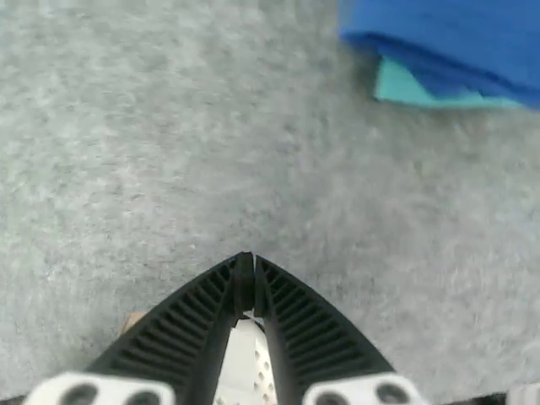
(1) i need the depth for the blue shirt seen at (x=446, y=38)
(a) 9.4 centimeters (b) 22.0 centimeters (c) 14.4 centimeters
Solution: c
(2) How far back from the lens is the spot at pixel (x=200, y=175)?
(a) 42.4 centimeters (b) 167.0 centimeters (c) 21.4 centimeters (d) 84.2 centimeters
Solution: c
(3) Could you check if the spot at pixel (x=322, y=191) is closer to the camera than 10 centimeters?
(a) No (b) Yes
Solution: a
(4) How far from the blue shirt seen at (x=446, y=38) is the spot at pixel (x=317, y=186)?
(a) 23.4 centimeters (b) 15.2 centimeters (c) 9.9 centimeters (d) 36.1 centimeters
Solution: c
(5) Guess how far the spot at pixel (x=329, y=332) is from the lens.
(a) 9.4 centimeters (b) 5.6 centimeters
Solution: a
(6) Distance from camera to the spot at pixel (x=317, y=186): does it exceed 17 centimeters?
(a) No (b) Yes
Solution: b
